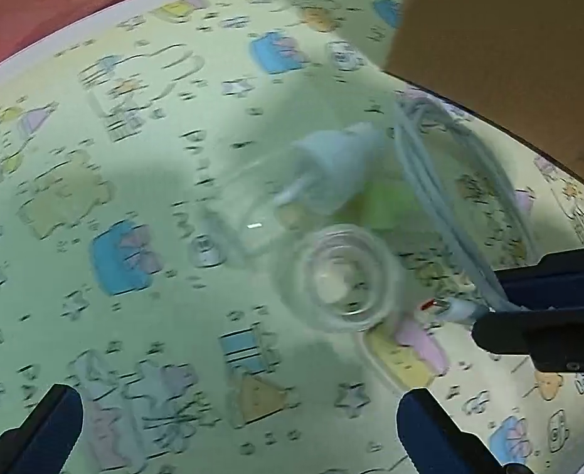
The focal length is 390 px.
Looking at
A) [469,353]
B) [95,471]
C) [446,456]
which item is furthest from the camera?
[469,353]

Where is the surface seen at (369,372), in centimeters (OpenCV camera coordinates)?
(3.5, 5.9, 16.1)

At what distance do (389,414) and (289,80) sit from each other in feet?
0.556

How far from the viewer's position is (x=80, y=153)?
0.524 ft

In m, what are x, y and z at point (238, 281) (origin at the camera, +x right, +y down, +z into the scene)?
(-0.022, 0.019, 0.159)

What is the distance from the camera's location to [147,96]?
17.2 centimetres

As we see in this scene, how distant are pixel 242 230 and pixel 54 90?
5.09 inches

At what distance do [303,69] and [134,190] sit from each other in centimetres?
10.9

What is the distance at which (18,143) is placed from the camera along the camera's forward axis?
0.519 ft

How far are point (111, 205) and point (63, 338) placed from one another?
6.3cm

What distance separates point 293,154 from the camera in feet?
0.583

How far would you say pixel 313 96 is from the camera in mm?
190

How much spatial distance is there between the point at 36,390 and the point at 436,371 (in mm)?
184

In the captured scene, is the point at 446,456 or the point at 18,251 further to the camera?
the point at 18,251

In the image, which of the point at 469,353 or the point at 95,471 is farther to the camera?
the point at 469,353

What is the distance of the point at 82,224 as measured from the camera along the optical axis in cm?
15.3

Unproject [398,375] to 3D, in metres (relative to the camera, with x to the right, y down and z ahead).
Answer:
(0.050, 0.062, 0.163)

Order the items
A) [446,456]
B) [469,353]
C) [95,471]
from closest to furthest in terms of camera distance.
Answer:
[446,456]
[95,471]
[469,353]

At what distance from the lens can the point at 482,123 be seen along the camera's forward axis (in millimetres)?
208

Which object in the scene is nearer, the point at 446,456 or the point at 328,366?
the point at 446,456

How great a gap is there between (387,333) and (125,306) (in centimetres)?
11.5

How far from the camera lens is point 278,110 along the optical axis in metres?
0.183

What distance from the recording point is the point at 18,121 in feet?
0.528
